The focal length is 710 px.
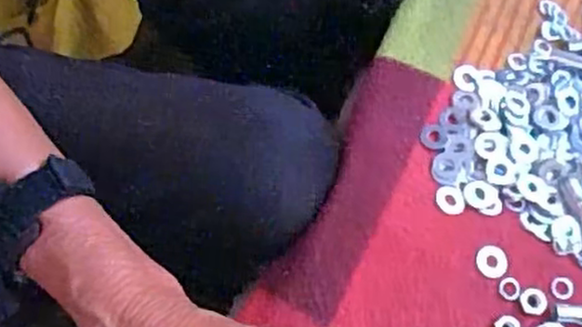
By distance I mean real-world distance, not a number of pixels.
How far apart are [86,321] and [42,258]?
40mm

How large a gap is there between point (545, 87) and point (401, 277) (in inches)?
6.07

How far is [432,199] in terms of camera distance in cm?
42.2

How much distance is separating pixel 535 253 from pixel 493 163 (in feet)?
0.18

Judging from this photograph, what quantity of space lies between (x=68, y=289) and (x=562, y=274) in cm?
27.3

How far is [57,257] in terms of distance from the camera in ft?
1.05

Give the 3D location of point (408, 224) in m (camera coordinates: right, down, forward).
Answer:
(0.067, 0.035, 0.413)

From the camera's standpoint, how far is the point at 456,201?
1.390ft

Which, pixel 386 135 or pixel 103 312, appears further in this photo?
pixel 386 135

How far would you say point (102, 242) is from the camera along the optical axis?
0.33 m

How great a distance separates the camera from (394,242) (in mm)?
408

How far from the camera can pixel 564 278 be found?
41.4 cm

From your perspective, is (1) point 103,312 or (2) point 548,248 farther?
(2) point 548,248

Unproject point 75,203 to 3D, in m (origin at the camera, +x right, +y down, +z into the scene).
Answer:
(-0.104, 0.020, 0.336)

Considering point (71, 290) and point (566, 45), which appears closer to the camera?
point (71, 290)

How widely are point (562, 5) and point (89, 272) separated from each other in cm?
35.9

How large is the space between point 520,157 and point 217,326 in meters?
0.22

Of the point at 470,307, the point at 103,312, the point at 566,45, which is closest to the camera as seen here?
the point at 103,312

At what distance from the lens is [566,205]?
1.403ft

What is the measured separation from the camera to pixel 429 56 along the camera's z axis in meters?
0.46

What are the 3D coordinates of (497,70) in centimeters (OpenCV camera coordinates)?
(13.1, -6.0, 45.8)

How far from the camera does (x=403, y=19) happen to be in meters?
0.48

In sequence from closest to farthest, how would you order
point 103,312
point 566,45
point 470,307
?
point 103,312 → point 470,307 → point 566,45
